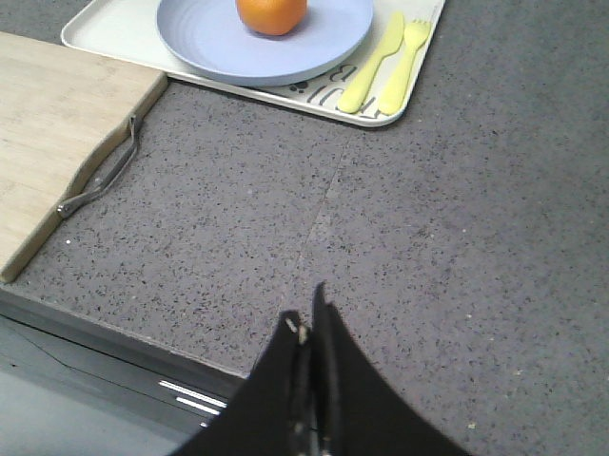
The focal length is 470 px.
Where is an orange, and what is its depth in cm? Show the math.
Location: (265, 16)
Edges: (240, 17), (303, 17)
Apparent span = 303 - 240 = 63 px
Real span ~ 6.4 cm
Depth = focal length * real span / apparent span = 470 * 6.4 / 63 = 47.7 cm
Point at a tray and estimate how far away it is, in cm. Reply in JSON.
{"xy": [117, 28], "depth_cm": 52.5}
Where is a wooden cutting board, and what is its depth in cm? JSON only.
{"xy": [68, 100], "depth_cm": 44.1}
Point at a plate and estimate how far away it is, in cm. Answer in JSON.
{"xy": [204, 32], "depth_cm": 51.8}
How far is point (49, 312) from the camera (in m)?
0.353
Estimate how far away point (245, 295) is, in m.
0.341
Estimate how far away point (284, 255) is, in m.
0.359
